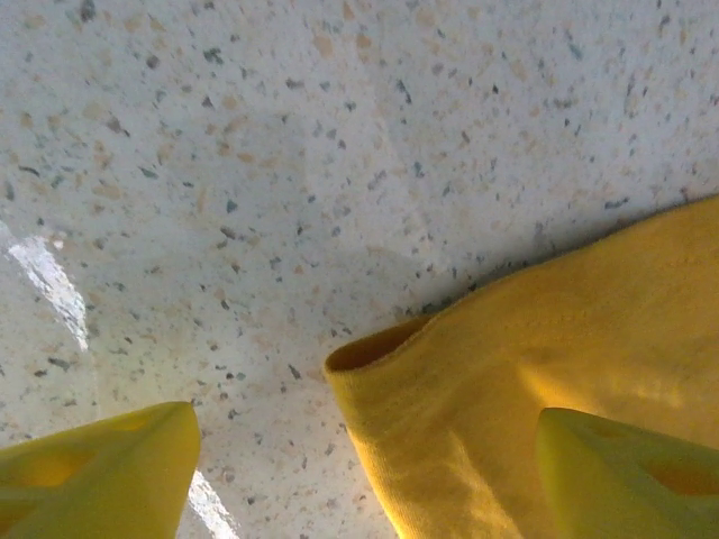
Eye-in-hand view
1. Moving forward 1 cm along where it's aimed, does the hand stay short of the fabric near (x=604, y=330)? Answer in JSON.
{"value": true}
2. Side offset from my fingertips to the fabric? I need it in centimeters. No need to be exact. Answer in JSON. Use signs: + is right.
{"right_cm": 7}
